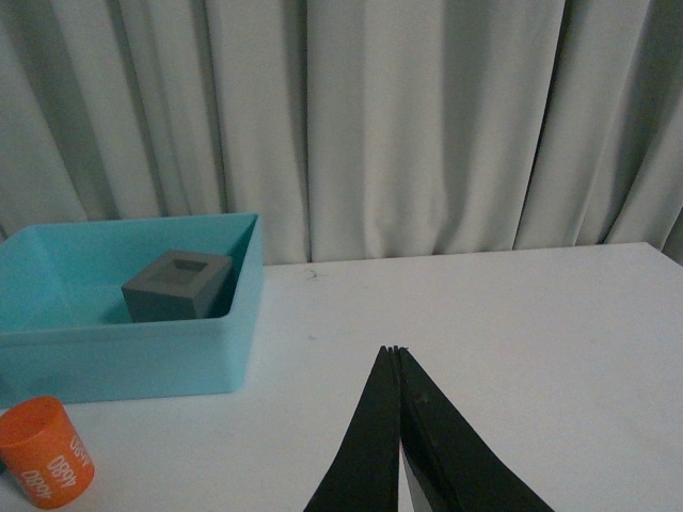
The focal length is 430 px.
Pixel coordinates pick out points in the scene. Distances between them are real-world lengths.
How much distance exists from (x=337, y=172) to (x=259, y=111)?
0.128 metres

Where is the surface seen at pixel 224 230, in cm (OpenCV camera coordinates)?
(-16.5, -4.3, 59.8)

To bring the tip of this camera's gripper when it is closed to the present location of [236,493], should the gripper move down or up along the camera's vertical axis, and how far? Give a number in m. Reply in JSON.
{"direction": "down", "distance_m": 0.173}

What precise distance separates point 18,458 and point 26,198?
15.87 inches

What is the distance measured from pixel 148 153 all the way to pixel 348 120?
0.896ft

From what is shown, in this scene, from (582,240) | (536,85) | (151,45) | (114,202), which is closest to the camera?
(151,45)

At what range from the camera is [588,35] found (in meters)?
0.496

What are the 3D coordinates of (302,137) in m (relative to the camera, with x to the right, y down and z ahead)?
(-0.053, -0.168, 0.576)

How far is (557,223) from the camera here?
2.172ft

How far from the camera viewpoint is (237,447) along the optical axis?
1.290 feet

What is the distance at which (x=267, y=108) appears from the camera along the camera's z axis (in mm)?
541

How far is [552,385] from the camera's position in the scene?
0.450 meters

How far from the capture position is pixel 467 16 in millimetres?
494

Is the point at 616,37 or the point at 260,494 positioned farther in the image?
the point at 616,37

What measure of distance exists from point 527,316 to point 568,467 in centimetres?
21.7

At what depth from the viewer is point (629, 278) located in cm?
61.6

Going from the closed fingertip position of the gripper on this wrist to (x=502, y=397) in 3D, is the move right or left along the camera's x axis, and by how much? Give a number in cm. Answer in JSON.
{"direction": "right", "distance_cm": 15.8}

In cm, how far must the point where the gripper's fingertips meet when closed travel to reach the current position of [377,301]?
49.0

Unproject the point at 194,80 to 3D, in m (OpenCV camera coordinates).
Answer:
(-0.177, -0.218, 0.509)

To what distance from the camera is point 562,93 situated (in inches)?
21.10

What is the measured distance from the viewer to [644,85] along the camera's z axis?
0.561 meters

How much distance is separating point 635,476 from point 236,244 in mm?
516

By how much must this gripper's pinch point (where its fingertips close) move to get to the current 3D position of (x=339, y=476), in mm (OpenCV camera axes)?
(-8, 9, -38)

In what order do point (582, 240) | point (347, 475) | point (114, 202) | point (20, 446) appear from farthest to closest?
point (582, 240) > point (114, 202) > point (20, 446) > point (347, 475)

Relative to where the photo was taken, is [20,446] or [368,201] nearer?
[20,446]

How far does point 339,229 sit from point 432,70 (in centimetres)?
25.1

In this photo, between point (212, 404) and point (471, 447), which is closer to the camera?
point (471, 447)
